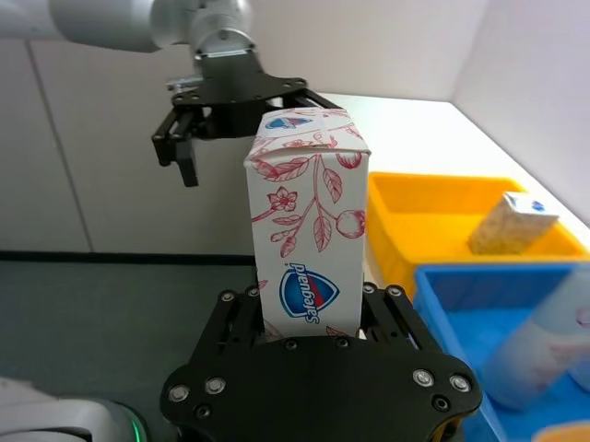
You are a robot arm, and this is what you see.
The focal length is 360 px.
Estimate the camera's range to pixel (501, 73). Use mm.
About 748 mm.
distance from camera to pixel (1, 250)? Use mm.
It's about 1126 mm away.
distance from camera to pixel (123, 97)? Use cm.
Somewhere near 83.6 cm.
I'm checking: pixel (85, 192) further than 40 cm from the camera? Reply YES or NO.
YES
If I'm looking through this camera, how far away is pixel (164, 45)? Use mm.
Around 408 mm.
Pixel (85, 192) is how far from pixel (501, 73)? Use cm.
Just about 107.3 cm.
